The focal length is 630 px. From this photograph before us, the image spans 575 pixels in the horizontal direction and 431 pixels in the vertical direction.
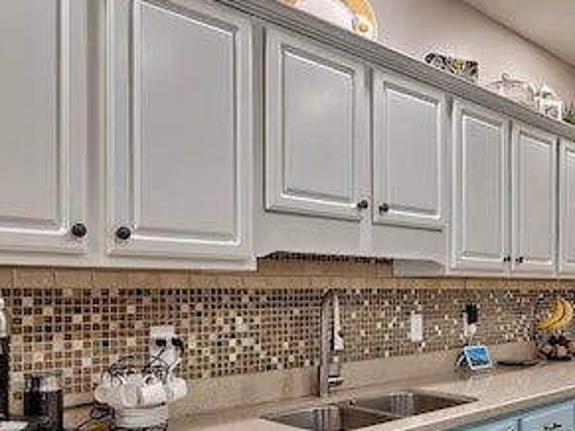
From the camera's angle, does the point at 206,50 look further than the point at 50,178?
Yes

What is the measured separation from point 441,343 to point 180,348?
147 cm

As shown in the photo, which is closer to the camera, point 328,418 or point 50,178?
point 50,178

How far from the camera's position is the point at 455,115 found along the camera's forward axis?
264 cm

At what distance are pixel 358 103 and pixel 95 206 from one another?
1015 mm

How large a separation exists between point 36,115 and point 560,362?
2953 mm

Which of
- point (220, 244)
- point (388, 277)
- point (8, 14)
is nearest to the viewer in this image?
point (8, 14)

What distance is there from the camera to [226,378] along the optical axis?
2.21 m

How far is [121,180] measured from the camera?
168cm

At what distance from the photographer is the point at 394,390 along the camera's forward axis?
8.23 ft

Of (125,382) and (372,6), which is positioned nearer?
(125,382)

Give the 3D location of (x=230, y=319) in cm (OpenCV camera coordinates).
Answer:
(-19, 37, 225)

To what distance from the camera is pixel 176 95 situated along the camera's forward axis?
1.79 m

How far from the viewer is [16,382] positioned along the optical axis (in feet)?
5.92

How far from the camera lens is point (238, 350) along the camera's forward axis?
89.1 inches

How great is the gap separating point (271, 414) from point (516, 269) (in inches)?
56.7

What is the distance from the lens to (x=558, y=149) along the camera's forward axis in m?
3.23

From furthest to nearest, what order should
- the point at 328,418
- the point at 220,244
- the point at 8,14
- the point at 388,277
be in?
1. the point at 388,277
2. the point at 328,418
3. the point at 220,244
4. the point at 8,14

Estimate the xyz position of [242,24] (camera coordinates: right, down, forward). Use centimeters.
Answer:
(-12, -56, 195)

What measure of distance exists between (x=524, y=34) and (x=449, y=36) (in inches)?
29.0

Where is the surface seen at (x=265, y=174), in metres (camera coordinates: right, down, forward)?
(-0.06, -0.12, 1.98)

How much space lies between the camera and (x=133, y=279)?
6.60ft

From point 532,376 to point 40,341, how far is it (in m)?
2.11
